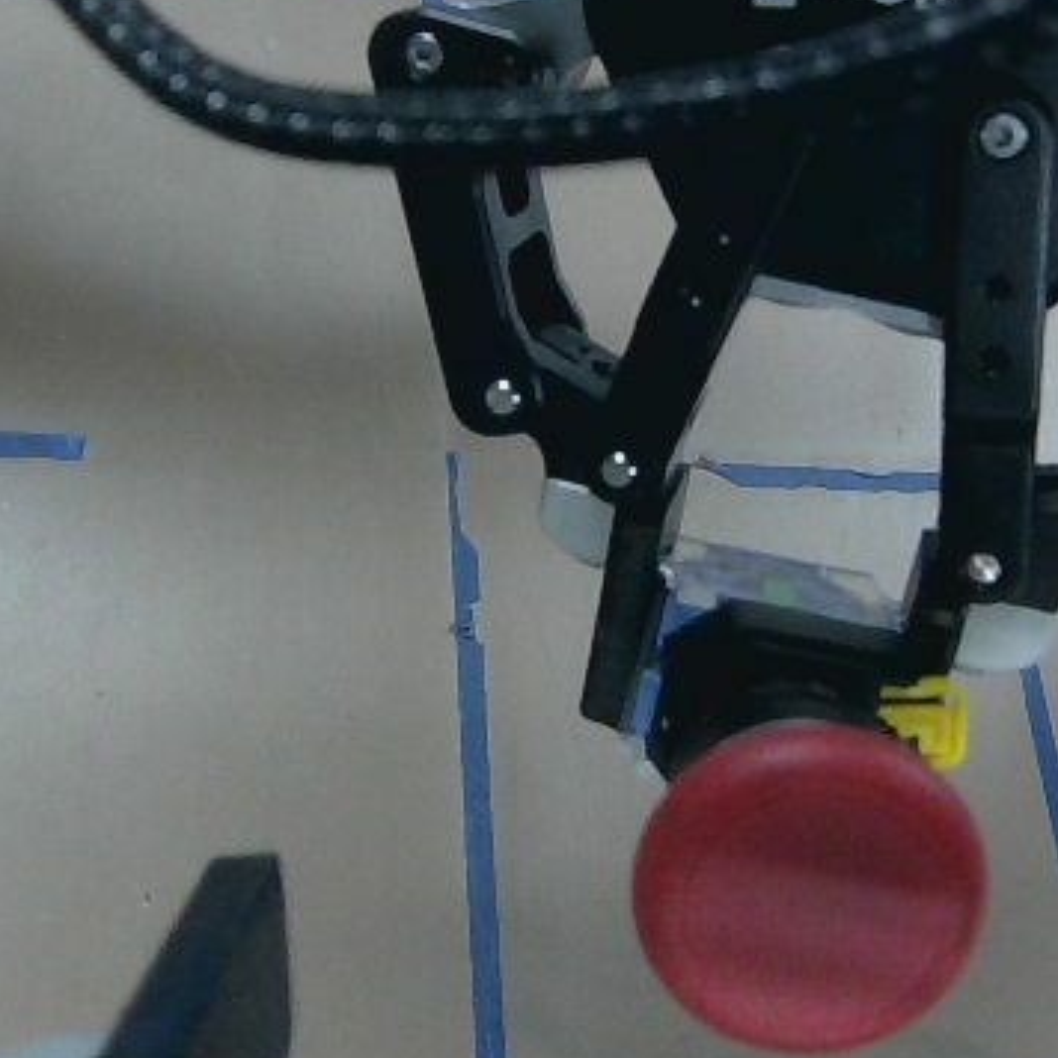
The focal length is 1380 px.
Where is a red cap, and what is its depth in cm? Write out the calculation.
Position in the image: (806, 875)
Edges: (631, 887), (988, 887)
Apparent span = 988 − 631 = 357 px
Physical span ≈ 3.9 cm
Depth = focal length × physical span / apparent span = 1380 × 3.9 / 357 = 15.1 cm
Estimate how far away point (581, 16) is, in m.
0.185
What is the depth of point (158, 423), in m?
0.508
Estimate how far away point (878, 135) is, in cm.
16.9
